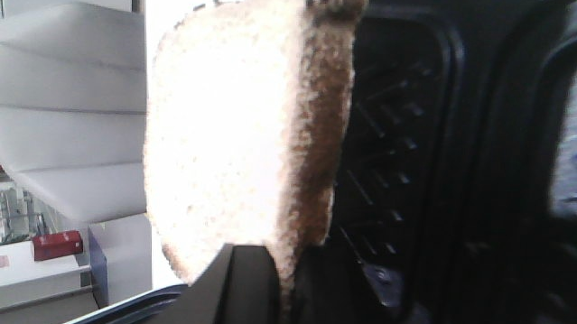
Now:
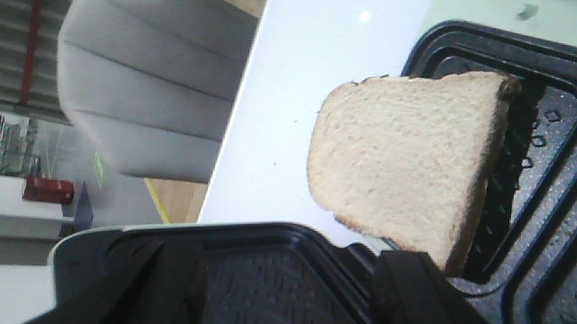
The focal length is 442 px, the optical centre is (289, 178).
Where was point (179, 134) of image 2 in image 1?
[136, 164]
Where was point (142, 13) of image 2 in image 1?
[52, 52]
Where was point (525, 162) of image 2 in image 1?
[409, 145]
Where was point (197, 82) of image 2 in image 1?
[138, 105]
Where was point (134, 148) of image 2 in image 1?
[91, 193]
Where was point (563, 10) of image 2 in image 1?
out of view
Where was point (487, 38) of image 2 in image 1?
out of view
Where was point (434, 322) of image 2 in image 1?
on the gripper
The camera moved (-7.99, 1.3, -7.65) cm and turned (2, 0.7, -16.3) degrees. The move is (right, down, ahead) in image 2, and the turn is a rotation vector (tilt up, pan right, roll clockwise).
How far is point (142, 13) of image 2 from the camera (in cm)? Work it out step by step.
Same point in image 1: (52, 52)
Lens distortion: small
Without the rotation = (52, 52) rotated by (-2, -0.7, 16.3) degrees = (91, 6)
Parallax in x = 91 - 142 = -51 px
Pixels from centre = 91 - 289 = -198 px
Depth = (focal length × move right - pixels from centre × move ahead) / parallax = (442 × (-7.99) - (-198) × (-7.65)) / (-51) = (-3531.58 - 1514.7) / (-51) = -5046.28 / (-51) = 98.9 cm
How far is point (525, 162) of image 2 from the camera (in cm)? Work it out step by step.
Same point in image 1: (409, 145)
Lens distortion: small
Without the rotation = (409, 145) rotated by (-2, -0.7, 16.3) degrees = (405, 194)
Parallax in x = 405 - 525 = -120 px
Pixels from centre = 405 - 289 = 116 px
Depth = (focal length × move right - pixels from centre × move ahead) / parallax = (442 × (-7.99) - 116 × (-7.65)) / (-120) = (-3531.58 - (-887.4)) / (-120) = -2644.18 / (-120) = 22.0 cm
